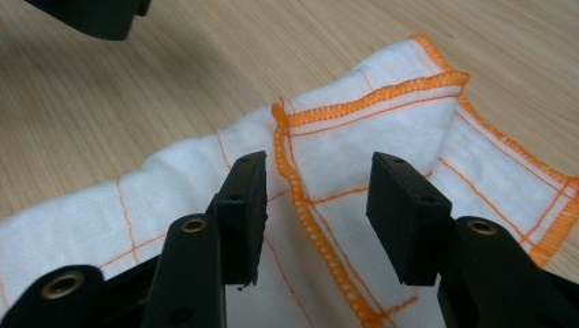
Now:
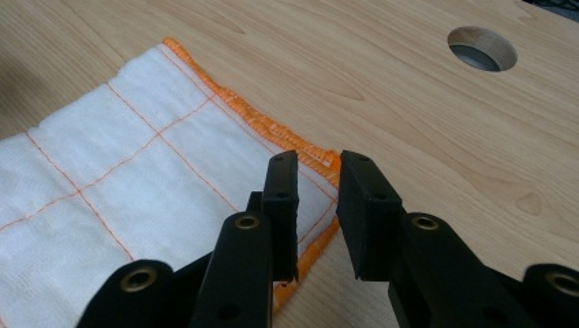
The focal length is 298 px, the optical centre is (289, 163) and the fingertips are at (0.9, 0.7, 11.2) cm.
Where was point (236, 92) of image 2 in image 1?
[466, 96]
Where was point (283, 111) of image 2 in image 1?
[509, 125]
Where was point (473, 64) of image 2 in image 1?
out of view
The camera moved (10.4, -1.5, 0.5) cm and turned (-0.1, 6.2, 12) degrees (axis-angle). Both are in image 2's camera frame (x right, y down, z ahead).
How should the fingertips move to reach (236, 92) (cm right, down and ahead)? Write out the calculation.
Match in image 1: (466, 96)
Lens distortion: small
With the camera's turn undone = (466, 96) rotated by (0.1, -6.2, -12) degrees = (409, 69)
Disparity in x = 409 - 236 = 173 px
Pixels from centre = 409 - 289 = 120 px
Depth = (focal length * move right - pixels from centre * move ahead) / disparity = (298 * 10.4 - 120 * 0.5) / 173 = (3099.2 - 60) / 173 = 3039.2 / 173 = 17.6 cm
Right of the camera = (x - centre x) * depth / focal length = (236 - 289) * 17.6 / 298 = -3.1 cm
Down from the camera = (y - centre y) * depth / focal length = (92 - 163) * 17.6 / 298 = -4.2 cm
From the fingertips = (right, down, depth) - fingertips = (-3.1, -4.2, 17.6) - (0.9, 0.7, 11.2) = (-4.0, -4.9, 6.4) cm
Between the fingers? no
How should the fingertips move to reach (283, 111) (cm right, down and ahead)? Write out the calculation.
Match in image 1: (509, 125)
Lens distortion: small
With the camera's turn undone = (509, 125) rotated by (0.1, -6.2, -12) degrees = (451, 88)
Disparity in x = 451 - 283 = 168 px
Pixels from centre = 451 - 289 = 162 px
Depth = (focal length * move right - pixels from centre * move ahead) / disparity = (298 * 10.4 - 162 * 0.5) / 168 = (3099.2 - 81) / 168 = 3018.2 / 168 = 18.0 cm
Right of the camera = (x - centre x) * depth / focal length = (283 - 289) * 18.0 / 298 = -0.4 cm
Down from the camera = (y - centre y) * depth / focal length = (111 - 163) * 18.0 / 298 = -3.1 cm
From the fingertips = (right, down, depth) - fingertips = (-0.4, -3.1, 18.0) - (0.9, 0.7, 11.2) = (-1.3, -3.8, 6.8) cm
Between the fingers? no
